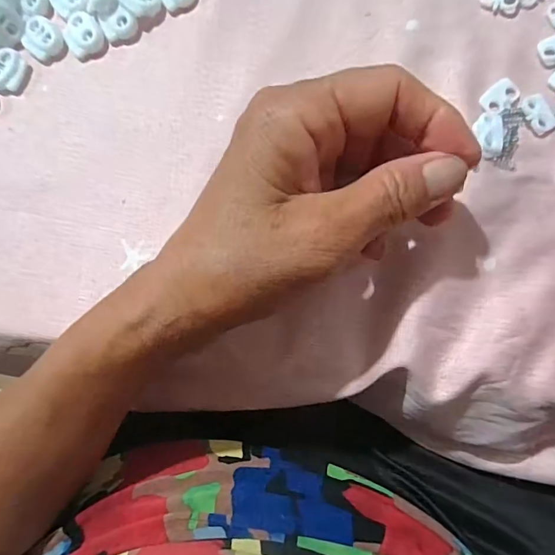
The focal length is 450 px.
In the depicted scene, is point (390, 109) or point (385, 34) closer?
point (390, 109)

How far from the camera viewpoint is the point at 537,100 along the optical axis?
21.8 cm

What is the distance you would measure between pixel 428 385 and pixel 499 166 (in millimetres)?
108

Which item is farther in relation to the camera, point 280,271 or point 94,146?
point 94,146

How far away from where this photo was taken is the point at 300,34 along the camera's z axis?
0.239 metres

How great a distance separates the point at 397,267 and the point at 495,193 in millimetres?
58

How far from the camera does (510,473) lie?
25.2 cm

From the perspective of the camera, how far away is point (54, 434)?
184mm

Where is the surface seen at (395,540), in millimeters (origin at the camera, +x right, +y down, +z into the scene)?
(57, 127, 205)

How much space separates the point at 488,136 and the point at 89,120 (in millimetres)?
199

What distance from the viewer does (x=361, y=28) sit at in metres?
0.236

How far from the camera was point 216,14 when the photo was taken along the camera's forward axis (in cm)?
24.2

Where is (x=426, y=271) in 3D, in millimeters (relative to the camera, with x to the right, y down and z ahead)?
(68, -2, 205)

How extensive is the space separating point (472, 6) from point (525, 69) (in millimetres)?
41

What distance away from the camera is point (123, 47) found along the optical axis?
24.8 cm

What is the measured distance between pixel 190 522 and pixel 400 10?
269mm

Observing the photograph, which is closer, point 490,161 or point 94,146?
point 490,161

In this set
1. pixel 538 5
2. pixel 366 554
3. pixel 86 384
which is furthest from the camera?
pixel 538 5

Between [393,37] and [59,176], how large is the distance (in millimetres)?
183

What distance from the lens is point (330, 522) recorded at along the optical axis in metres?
0.207

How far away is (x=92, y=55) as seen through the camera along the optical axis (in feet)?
0.813

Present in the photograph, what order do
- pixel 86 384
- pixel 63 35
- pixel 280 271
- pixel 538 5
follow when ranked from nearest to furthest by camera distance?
1. pixel 280 271
2. pixel 86 384
3. pixel 538 5
4. pixel 63 35

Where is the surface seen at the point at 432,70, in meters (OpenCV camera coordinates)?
(0.075, -0.100, 0.227)
